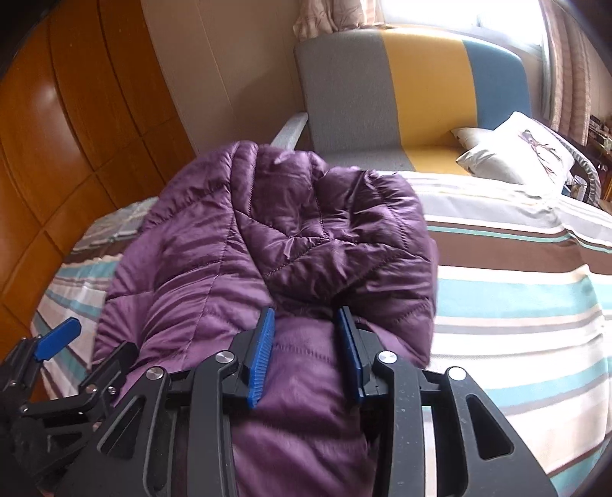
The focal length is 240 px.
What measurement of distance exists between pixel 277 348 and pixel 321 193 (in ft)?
0.355

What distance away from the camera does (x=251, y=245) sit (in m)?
0.141

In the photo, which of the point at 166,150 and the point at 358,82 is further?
the point at 166,150

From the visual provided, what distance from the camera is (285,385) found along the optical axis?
0.252ft

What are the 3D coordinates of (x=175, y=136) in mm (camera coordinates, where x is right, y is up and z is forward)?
(-860, 788, 1241)

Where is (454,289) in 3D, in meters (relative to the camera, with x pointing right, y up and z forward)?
(0.150, -0.034, 0.201)

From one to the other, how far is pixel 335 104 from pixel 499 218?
828 millimetres

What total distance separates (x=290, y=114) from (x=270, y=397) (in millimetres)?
1414

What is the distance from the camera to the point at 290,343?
0.095 meters

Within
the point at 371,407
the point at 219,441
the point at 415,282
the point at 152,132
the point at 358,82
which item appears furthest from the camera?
the point at 152,132

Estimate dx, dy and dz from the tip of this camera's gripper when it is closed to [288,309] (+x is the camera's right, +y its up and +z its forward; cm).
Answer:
(-1.0, 1.0, -1.4)

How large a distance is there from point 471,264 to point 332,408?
0.231 meters

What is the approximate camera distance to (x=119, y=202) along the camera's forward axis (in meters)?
0.912

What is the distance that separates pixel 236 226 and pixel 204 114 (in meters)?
1.583

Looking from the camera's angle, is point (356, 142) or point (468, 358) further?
point (356, 142)

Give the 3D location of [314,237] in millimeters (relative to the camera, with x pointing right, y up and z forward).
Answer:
(5, 10, 132)

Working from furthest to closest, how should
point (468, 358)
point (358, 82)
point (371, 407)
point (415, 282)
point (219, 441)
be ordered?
point (358, 82) > point (468, 358) > point (415, 282) > point (371, 407) > point (219, 441)

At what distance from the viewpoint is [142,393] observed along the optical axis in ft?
0.163

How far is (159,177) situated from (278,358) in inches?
58.28

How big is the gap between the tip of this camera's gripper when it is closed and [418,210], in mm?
98

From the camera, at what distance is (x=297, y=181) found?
0.165 meters

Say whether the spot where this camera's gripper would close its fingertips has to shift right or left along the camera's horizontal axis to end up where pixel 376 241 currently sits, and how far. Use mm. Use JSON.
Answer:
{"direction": "right", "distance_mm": 37}

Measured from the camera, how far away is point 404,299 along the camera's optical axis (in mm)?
106

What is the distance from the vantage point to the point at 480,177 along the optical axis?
48.7 centimetres

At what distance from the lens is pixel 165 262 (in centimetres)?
14.1

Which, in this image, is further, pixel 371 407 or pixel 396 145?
pixel 396 145

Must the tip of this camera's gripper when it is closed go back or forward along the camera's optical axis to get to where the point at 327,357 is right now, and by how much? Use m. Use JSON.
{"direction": "back", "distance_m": 0.043}
